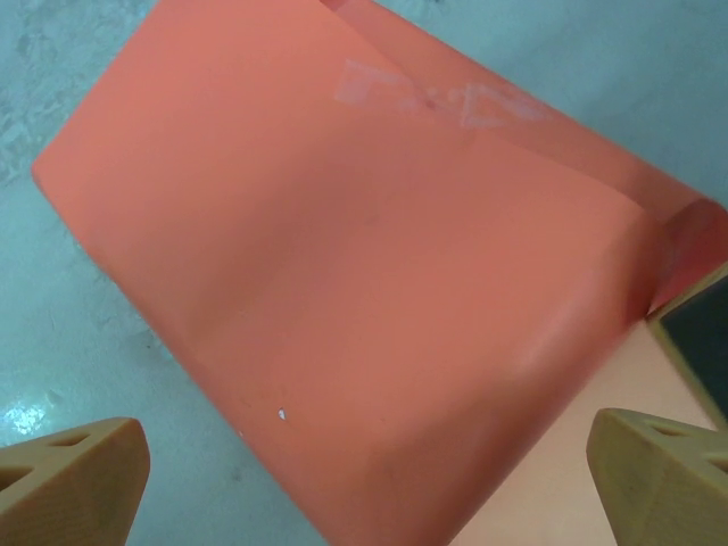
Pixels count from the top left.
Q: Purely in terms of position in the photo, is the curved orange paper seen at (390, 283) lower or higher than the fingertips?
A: Higher.
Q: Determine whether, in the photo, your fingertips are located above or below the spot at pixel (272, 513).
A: Above.
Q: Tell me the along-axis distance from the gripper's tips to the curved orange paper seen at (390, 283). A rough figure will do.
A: ~2in.
